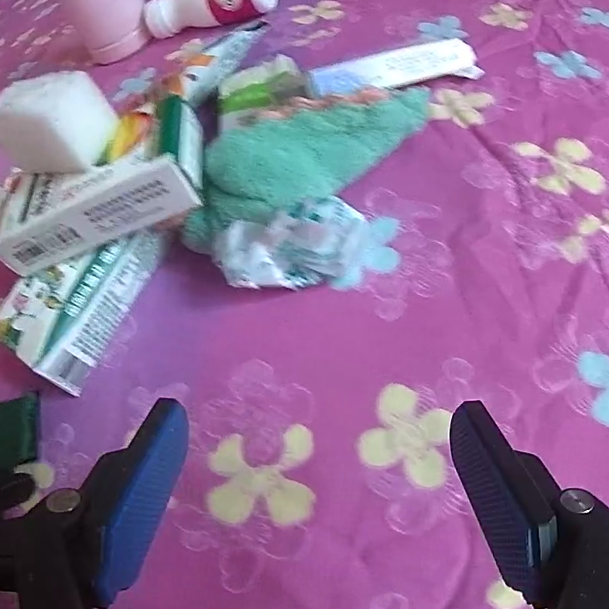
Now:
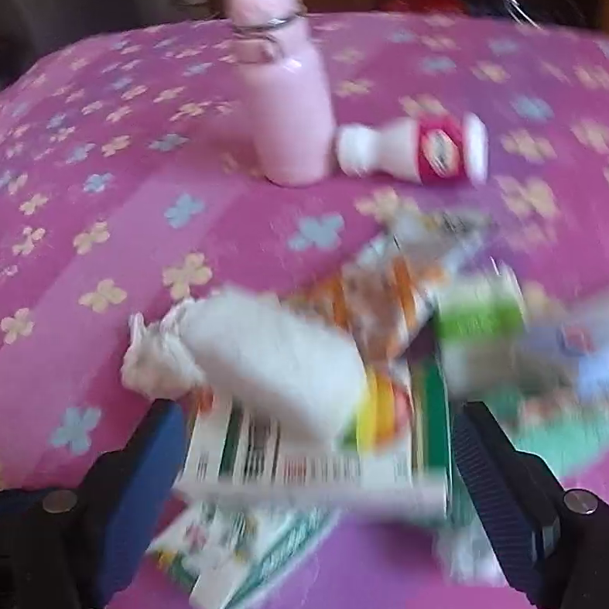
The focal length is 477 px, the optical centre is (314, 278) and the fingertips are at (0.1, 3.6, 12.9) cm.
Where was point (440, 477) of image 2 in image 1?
[168, 156]
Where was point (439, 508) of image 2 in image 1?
[178, 180]
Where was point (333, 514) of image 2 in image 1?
[126, 250]
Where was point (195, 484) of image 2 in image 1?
[1, 239]
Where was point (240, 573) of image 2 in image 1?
[51, 316]
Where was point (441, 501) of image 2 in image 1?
[175, 171]
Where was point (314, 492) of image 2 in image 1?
[79, 198]
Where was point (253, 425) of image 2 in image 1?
[44, 180]
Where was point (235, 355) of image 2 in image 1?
[8, 111]
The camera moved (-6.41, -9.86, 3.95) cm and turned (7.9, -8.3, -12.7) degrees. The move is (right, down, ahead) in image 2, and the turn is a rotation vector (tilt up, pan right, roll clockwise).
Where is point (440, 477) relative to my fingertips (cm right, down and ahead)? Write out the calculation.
Match in image 1: (168, 156)
Lens distortion: too large to triangulate
Depth by eye: about 14.7 cm
Right of the camera: about 4.2 cm
Down from the camera: about 6.7 cm
From the fingertips = (right, down, depth) - fingertips = (4.2, 6.7, 14.7) - (0.1, 3.6, 12.9) = (4.1, 3.1, 1.8) cm
Between the fingers? no
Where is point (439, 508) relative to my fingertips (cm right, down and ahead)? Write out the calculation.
Match in image 1: (178, 180)
Lens distortion: too large to triangulate
Depth by eye: about 15.5 cm
Right of the camera: about 4.6 cm
Down from the camera: about 8.3 cm
From the fingertips = (right, down, depth) - fingertips = (4.6, 8.3, 15.5) - (0.1, 3.6, 12.9) = (4.5, 4.7, 2.6) cm
Between the fingers? no
